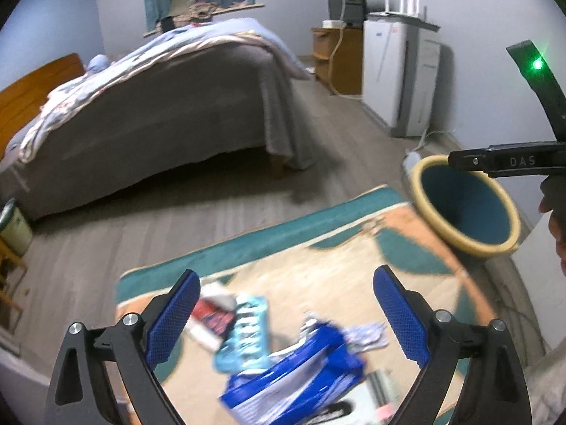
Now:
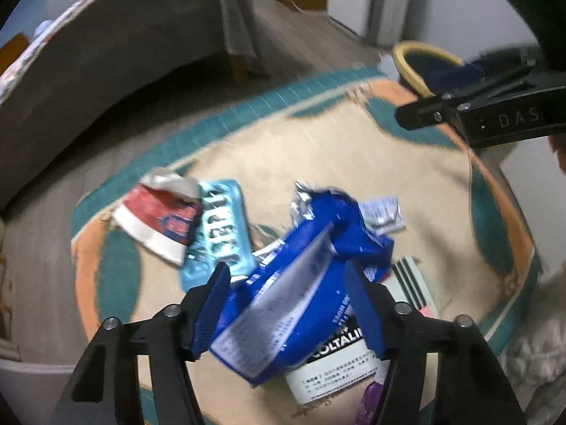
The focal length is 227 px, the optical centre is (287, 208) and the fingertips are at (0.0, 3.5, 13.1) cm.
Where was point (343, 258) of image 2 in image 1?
[330, 367]
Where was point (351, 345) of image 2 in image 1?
[326, 422]
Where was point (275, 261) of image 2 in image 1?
[283, 364]
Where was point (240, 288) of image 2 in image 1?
[257, 378]
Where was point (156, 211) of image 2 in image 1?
[199, 311]
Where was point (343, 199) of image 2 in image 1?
[335, 331]
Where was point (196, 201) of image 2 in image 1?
[231, 311]
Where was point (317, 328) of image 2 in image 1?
[304, 408]
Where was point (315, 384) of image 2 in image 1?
out of view
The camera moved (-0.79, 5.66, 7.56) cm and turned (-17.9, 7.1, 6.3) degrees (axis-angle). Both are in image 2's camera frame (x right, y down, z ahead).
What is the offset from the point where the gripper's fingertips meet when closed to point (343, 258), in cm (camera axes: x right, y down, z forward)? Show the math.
Match in image 1: (330, 367)
Lens distortion: too large to triangulate
Depth by eye ≈ 15.4 cm
Right of the camera = (x − centre x) × depth ÷ focal length = (343 − 287) × 15.4 ÷ 227 = 3.8 cm
Down from the camera = (y − centre y) × depth ÷ focal length = (258 − 208) × 15.4 ÷ 227 = 3.4 cm
Offset = (right, down, depth) − fingertips = (3.8, 3.4, 15.4) − (0.0, 3.5, 13.1) = (3.8, -0.1, 2.3) cm
Between the fingers? no
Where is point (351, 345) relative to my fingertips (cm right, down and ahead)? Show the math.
Match in image 1: (326, 422)
Lens distortion: too large to triangulate
Depth by eye ≈ 13.3 cm
Right of the camera ≈ 4.4 cm
Down from the camera ≈ 9.6 cm
Offset = (right, down, depth) − fingertips = (4.4, 9.6, 13.3) − (0.0, 3.5, 13.1) = (4.4, 6.1, 0.2) cm
Between the fingers? no
